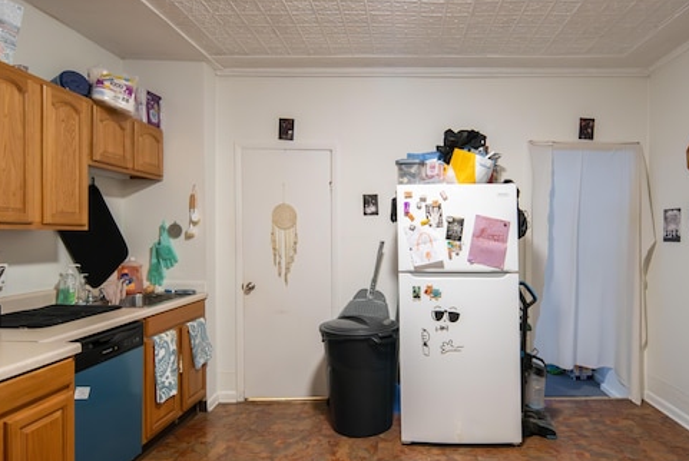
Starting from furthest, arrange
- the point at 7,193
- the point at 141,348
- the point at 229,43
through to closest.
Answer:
the point at 229,43 → the point at 141,348 → the point at 7,193

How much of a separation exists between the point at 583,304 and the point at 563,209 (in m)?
0.79

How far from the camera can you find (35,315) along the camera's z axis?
2438 millimetres

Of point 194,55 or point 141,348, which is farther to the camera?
point 194,55

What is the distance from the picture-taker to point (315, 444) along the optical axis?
2.80m

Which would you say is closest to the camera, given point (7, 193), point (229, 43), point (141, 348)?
point (7, 193)

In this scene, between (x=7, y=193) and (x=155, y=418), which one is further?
(x=155, y=418)

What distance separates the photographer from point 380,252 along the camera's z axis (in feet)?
11.2

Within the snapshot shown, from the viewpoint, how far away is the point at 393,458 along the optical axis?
102 inches

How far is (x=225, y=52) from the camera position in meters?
3.35

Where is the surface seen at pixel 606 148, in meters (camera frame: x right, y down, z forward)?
(2.08, -0.65, 3.52)

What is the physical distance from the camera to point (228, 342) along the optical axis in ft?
11.7

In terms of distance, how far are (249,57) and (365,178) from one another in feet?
4.04

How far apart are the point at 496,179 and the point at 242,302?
2177 millimetres

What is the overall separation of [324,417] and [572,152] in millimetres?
2826

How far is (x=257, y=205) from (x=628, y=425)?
3155mm

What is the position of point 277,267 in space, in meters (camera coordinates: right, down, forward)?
(-0.53, 0.30, 3.60)

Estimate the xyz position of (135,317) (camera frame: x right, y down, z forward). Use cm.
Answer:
(-115, 48, 250)

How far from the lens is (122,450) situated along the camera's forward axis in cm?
236

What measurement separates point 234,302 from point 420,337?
1582 millimetres

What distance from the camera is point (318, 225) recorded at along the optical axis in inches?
142

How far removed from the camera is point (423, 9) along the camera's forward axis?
2.67m

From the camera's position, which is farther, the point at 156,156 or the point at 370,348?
the point at 156,156
